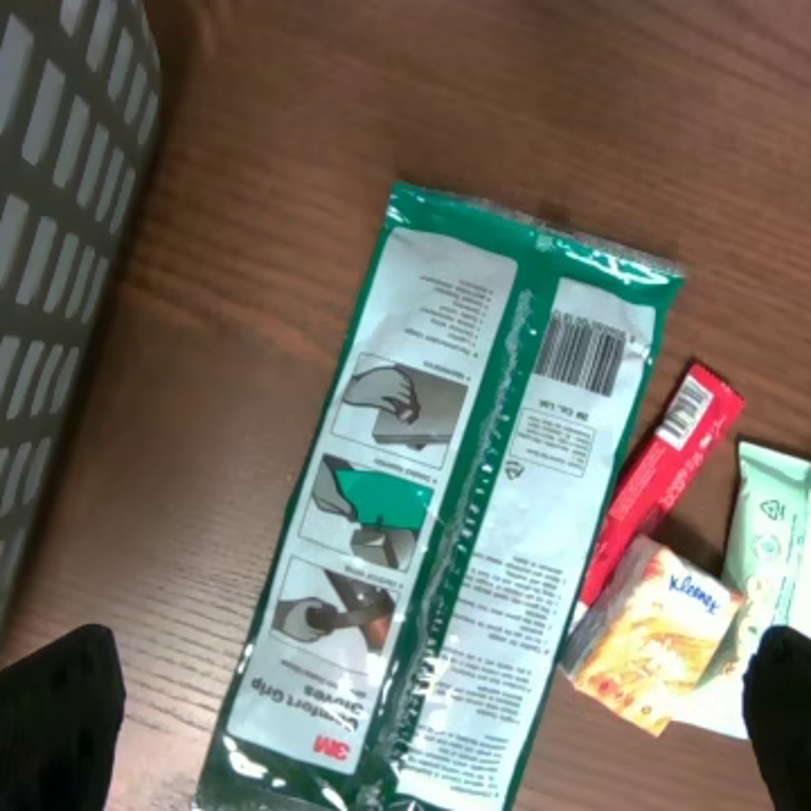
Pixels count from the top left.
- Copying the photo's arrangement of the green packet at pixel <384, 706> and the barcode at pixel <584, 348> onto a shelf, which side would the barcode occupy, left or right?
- right
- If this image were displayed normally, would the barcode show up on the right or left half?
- right
